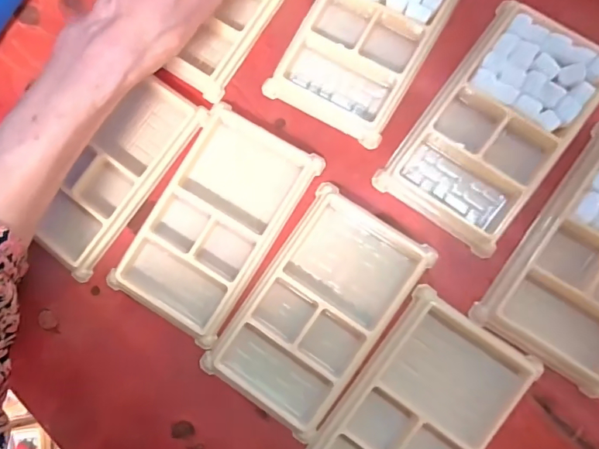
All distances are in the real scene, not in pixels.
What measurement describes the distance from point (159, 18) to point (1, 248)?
0.456 ft

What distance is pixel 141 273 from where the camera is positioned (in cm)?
28.8

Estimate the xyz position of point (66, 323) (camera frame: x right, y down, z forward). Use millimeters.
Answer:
(-153, 65, 284)

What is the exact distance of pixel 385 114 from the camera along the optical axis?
306 mm

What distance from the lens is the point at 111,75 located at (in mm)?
223

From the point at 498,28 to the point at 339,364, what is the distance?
22.4 centimetres

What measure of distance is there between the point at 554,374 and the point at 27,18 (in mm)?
411

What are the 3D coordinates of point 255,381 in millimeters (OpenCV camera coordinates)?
(-28, 97, 285)

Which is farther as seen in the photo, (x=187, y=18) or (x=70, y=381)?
(x=70, y=381)

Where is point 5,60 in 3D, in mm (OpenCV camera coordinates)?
(-213, -120, 314)

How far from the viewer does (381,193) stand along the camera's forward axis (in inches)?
11.93

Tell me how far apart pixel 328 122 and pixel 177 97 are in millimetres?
100

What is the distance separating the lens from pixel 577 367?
0.283 m

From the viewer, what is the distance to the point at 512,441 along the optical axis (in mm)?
290

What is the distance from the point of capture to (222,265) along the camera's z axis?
11.32 inches

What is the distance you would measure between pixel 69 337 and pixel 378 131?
0.778 feet

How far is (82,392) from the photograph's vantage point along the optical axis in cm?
27.8

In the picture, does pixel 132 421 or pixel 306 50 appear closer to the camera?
pixel 132 421

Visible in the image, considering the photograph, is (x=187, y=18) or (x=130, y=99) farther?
(x=130, y=99)

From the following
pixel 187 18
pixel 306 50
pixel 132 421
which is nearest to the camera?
pixel 187 18

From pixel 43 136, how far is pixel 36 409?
0.184 m

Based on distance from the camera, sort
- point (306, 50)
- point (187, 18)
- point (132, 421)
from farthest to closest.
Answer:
point (306, 50) → point (132, 421) → point (187, 18)

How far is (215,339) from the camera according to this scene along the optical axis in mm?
286
